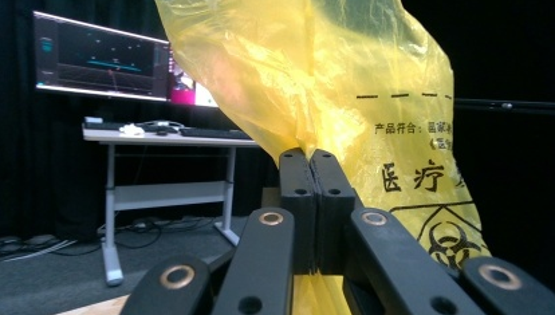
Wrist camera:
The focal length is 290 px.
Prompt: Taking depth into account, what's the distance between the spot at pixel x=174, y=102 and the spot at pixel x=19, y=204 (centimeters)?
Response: Around 106.1 centimeters

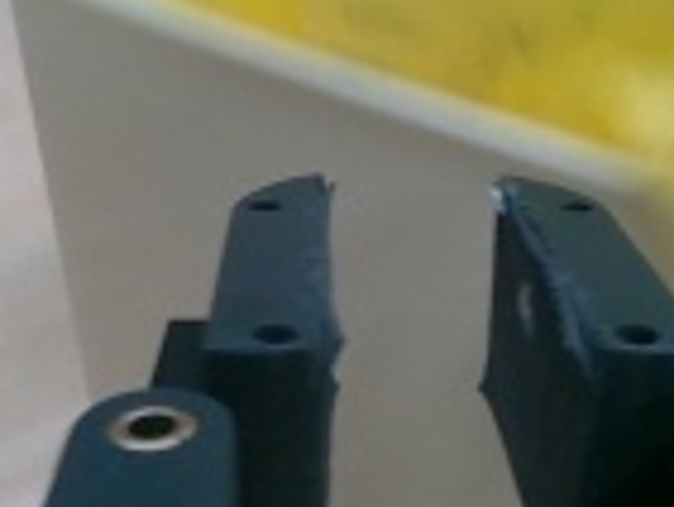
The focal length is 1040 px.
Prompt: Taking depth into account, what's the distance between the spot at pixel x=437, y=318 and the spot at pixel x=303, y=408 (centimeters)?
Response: Around 7.1 centimeters

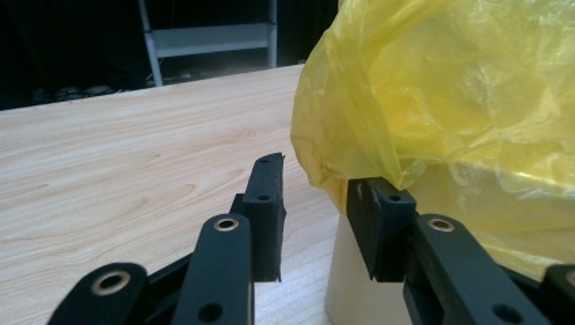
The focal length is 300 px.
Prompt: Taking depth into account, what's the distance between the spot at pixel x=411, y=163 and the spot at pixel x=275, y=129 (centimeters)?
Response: Around 28.2 centimeters

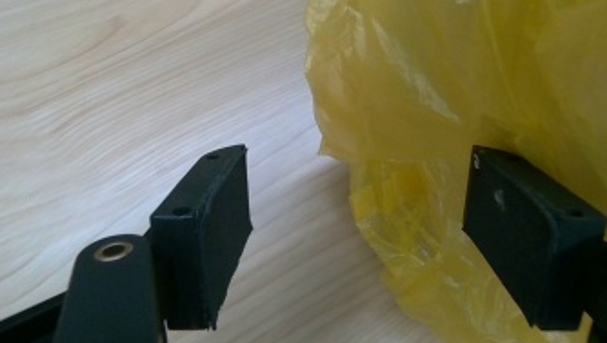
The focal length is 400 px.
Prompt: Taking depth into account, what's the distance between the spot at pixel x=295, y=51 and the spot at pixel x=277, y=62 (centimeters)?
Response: Around 1.1 centimeters

